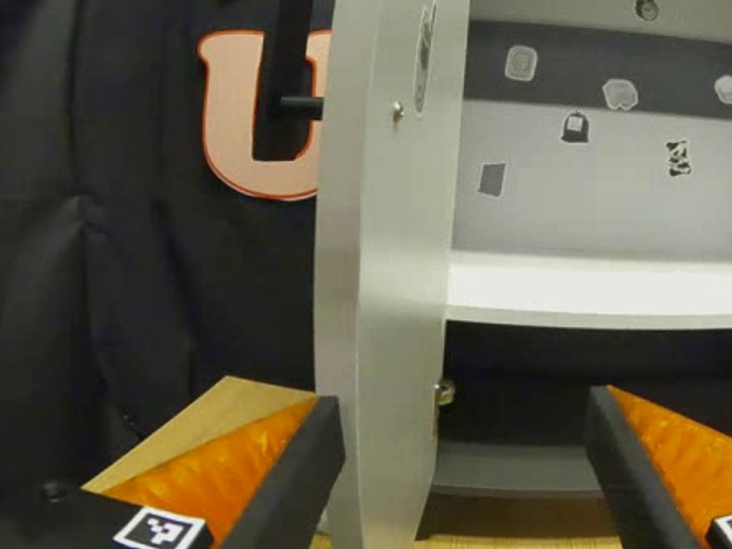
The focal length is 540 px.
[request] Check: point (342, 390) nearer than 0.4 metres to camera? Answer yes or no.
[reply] Yes
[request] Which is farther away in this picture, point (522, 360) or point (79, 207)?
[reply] point (79, 207)
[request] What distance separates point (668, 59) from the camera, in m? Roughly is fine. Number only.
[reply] 0.56
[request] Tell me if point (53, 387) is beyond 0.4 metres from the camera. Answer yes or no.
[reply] Yes
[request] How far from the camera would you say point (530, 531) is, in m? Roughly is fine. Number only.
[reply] 0.51
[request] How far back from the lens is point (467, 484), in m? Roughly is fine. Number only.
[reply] 0.44
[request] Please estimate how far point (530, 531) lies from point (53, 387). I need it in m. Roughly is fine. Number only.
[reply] 0.85
